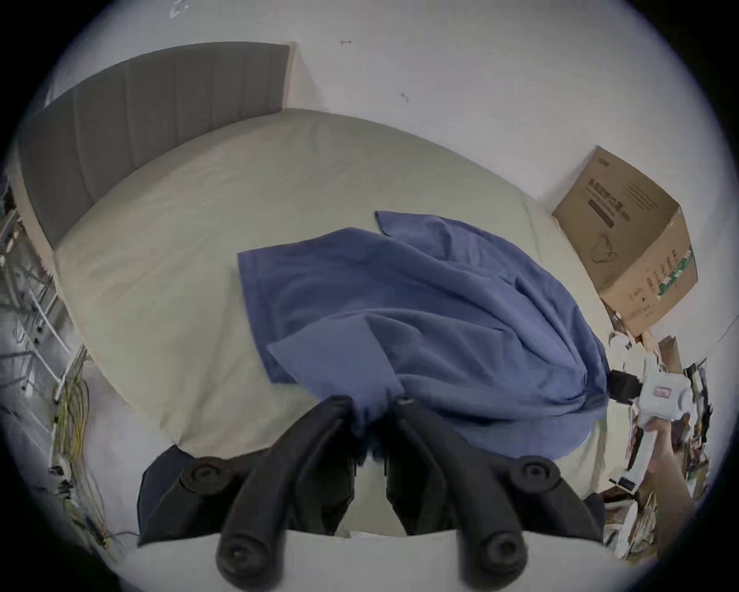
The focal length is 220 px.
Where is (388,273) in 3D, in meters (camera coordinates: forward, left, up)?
(0.253, -0.022, 0.028)

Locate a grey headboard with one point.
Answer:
(161, 119)

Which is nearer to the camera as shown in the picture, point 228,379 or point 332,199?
point 228,379

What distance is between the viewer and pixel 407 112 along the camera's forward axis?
754 millimetres

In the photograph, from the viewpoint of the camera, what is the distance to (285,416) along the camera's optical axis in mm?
150

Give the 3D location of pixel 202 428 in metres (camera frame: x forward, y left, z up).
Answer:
(0.122, 0.135, -0.106)

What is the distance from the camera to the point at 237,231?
0.24m

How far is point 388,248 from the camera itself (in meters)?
0.25

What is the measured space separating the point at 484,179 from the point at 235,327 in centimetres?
87.8

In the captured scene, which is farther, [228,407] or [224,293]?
[224,293]

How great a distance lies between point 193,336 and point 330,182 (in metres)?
0.32

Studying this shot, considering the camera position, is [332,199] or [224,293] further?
[332,199]

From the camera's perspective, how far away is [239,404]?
14.4cm

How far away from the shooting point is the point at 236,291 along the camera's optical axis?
19.6cm

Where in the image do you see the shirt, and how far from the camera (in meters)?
(439, 304), 0.245 meters

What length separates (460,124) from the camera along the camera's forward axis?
2.392ft

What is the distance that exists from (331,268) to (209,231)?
176mm

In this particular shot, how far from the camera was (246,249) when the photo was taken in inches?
8.92
